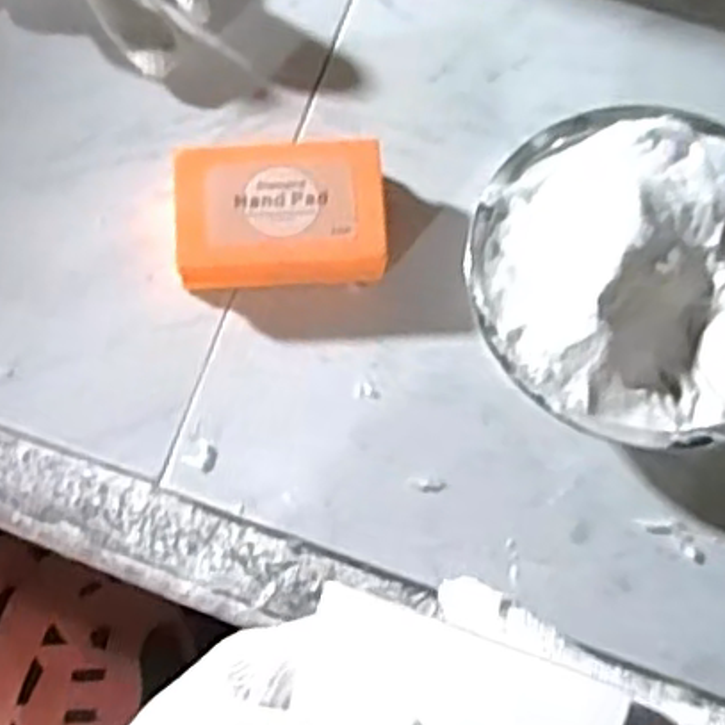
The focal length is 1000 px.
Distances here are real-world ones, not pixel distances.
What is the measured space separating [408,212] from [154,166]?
4.93 inches

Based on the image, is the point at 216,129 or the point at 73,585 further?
the point at 73,585

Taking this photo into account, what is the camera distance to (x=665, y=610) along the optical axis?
17.24 inches

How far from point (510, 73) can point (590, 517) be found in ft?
0.719

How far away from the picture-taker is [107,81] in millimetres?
486

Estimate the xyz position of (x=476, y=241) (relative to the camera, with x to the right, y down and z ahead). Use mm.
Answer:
(48, -52, 436)

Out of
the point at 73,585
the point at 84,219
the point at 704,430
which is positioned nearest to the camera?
the point at 704,430

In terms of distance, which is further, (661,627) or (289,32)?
(289,32)

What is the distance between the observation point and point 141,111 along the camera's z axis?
484mm

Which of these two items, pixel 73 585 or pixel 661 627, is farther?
pixel 73 585

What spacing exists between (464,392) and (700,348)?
101 mm

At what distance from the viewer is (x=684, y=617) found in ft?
1.434

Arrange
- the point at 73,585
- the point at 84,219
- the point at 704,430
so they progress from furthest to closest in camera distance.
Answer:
1. the point at 73,585
2. the point at 84,219
3. the point at 704,430

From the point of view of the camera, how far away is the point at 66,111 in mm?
482

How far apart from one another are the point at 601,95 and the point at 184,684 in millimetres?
336

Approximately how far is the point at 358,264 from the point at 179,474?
123mm

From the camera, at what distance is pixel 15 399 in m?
0.444

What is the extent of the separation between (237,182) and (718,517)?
257mm

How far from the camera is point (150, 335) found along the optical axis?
45.7cm

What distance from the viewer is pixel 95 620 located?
20.92 inches

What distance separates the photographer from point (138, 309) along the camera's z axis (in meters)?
0.460

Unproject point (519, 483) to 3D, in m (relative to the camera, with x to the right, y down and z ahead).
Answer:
(0.068, 0.053, 0.445)

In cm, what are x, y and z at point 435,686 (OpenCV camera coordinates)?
(2.3, 10.4, 32.2)
